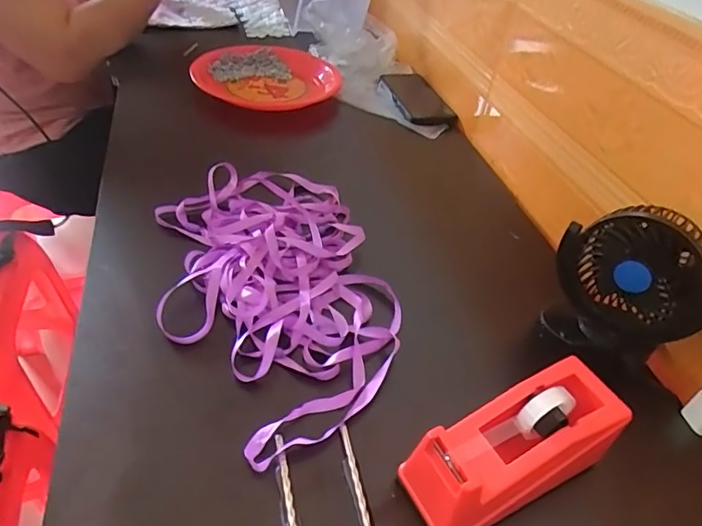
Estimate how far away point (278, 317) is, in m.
0.49
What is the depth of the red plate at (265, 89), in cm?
85.2
